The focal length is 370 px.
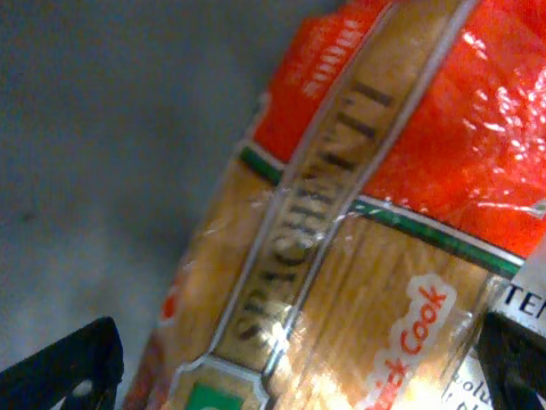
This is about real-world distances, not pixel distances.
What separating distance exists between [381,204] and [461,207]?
0.02m

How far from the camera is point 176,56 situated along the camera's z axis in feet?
0.42

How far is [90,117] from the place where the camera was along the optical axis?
131 millimetres

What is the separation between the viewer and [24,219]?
13.6cm

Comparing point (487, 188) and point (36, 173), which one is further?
point (36, 173)

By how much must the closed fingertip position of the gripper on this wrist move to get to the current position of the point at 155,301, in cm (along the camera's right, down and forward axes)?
(-5.0, 0.1, 4.5)

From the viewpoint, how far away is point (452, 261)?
0.254ft

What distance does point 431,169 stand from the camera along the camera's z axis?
3.06 inches

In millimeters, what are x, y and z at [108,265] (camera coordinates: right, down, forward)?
(-59, 22, 138)

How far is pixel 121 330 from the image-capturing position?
141mm

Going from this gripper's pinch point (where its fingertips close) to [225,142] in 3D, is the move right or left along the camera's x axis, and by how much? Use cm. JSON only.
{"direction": "left", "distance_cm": 2.3}

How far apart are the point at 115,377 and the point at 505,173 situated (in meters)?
0.11

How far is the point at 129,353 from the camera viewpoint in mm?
143

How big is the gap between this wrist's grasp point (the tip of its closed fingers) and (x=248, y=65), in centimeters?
9.0

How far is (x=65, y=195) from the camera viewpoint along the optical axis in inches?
5.30

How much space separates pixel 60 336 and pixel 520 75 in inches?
6.56

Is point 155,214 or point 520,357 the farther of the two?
point 155,214

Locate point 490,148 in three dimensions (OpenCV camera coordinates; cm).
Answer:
(4.7, -1.2, 7.6)

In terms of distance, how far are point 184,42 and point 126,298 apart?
0.09 metres

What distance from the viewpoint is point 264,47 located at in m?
0.13

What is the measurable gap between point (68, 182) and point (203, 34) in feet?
0.23

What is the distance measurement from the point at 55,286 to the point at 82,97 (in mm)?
68

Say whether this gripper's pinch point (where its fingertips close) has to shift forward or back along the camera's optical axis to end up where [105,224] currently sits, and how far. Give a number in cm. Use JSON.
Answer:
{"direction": "forward", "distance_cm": 4.1}

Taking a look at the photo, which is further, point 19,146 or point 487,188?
point 19,146

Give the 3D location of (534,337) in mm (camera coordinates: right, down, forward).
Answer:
(54, 27, 71)
